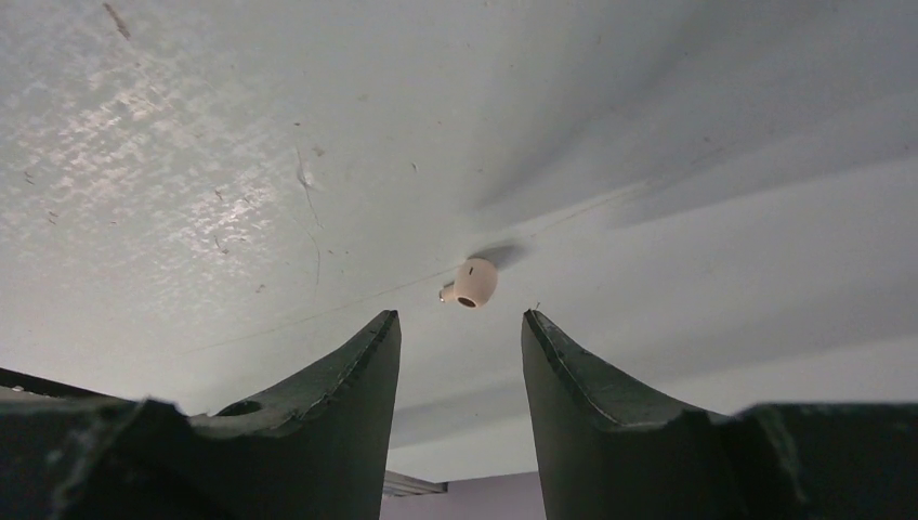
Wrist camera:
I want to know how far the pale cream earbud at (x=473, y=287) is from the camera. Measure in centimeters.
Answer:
16.4 cm
